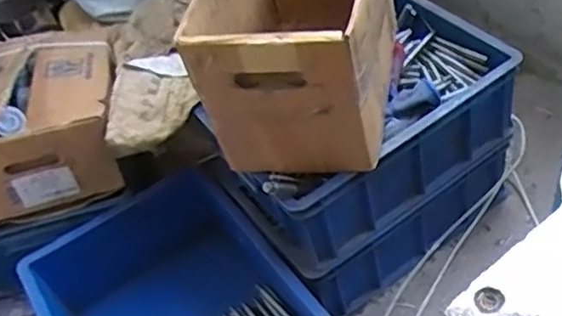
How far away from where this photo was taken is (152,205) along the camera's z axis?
40.93 inches

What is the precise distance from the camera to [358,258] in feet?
2.916

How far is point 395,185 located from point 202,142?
0.344 m

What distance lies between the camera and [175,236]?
1.066 meters

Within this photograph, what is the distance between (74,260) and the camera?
1.045m

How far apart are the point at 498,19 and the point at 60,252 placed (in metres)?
0.974

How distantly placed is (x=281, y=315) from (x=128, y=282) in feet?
0.902

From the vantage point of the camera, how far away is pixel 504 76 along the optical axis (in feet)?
2.781

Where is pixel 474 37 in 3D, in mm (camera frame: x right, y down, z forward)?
(293, -183, 934)

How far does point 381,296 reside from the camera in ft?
3.146

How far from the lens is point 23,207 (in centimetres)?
103.3

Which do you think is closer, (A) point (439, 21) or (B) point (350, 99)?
(B) point (350, 99)

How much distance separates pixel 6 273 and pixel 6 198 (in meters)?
0.150

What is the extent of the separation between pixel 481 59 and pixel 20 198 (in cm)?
71.7

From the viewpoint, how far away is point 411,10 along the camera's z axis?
0.998 m

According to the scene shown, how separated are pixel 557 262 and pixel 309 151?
0.380 meters

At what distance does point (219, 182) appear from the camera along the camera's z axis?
1.017 meters

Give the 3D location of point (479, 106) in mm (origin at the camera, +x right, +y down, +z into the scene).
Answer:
(277, -72, 856)

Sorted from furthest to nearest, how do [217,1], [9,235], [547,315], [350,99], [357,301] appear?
[9,235] > [357,301] > [217,1] > [350,99] > [547,315]

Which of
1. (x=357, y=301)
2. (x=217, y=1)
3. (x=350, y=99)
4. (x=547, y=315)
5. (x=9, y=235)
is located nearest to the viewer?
(x=547, y=315)

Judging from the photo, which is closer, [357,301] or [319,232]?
[319,232]

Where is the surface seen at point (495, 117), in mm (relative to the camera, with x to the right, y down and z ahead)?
(315, -60, 900)

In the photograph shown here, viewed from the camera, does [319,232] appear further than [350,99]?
Yes
